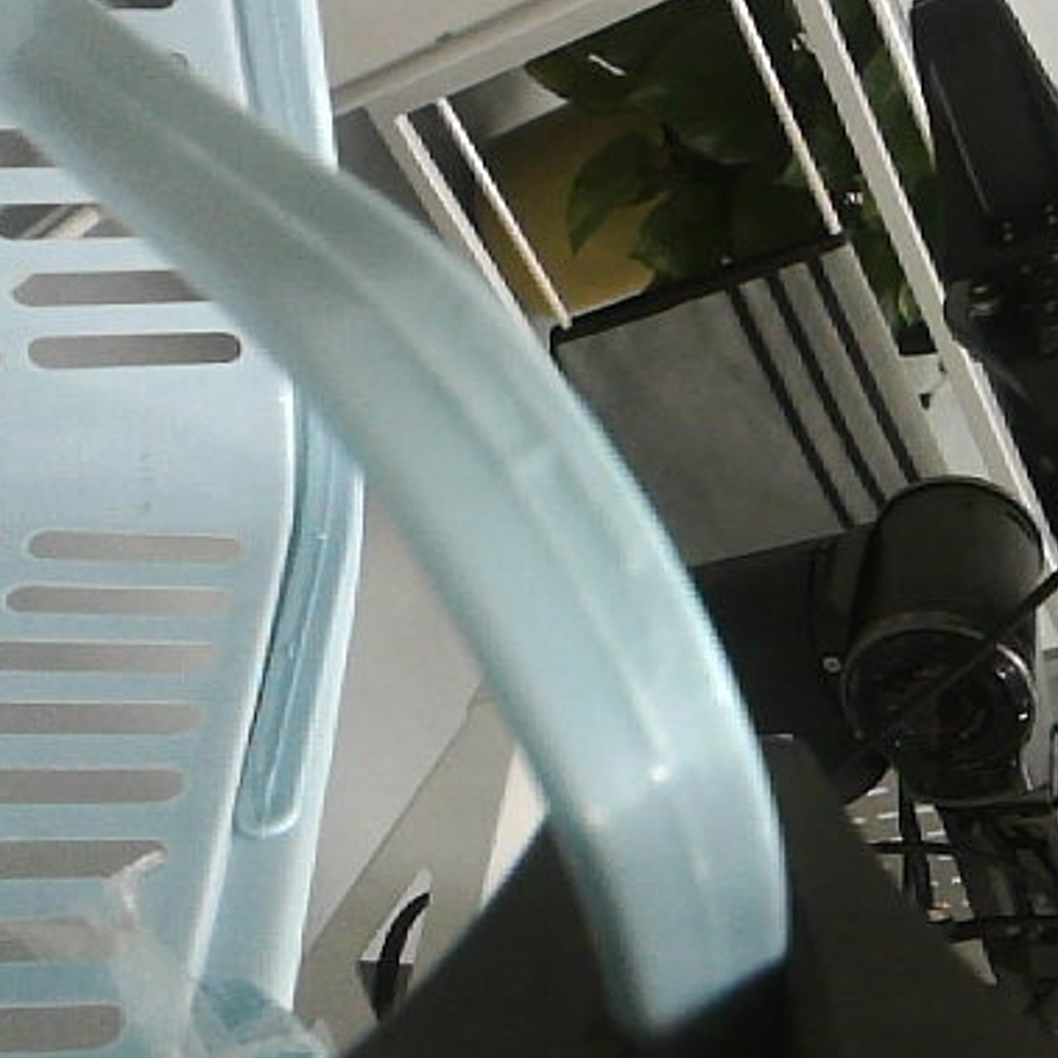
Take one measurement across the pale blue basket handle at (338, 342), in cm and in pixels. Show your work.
Physical size ≈ 8.2 cm
Endpoints: (99, 7), (779, 962)
Size in pixels = sqrt((779 - 99)^2 + (962 - 7)^2) = 1172 px
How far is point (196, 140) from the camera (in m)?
0.088
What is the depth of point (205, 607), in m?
0.301
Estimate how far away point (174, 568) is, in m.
0.307
